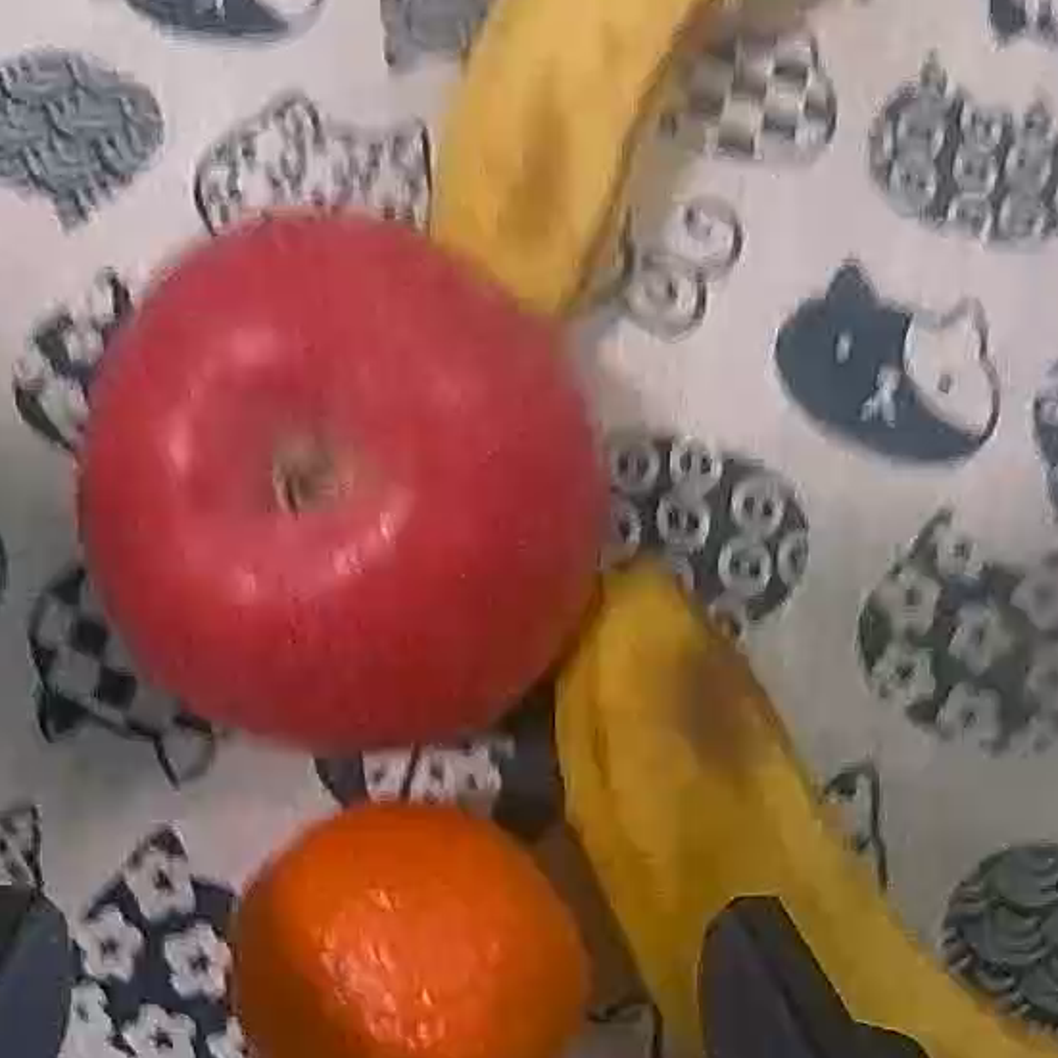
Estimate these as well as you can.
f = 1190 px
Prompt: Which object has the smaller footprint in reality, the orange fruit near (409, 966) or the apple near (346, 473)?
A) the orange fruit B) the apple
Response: A) the orange fruit

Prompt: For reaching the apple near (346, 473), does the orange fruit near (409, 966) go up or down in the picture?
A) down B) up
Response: B) up

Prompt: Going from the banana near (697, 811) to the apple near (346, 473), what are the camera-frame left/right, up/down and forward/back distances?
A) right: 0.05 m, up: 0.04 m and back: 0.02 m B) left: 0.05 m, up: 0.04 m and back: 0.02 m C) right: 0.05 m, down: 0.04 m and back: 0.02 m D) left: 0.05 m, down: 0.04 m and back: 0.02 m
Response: B) left: 0.05 m, up: 0.04 m and back: 0.02 m

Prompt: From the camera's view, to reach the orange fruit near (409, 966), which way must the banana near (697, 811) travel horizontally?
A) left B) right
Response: A) left

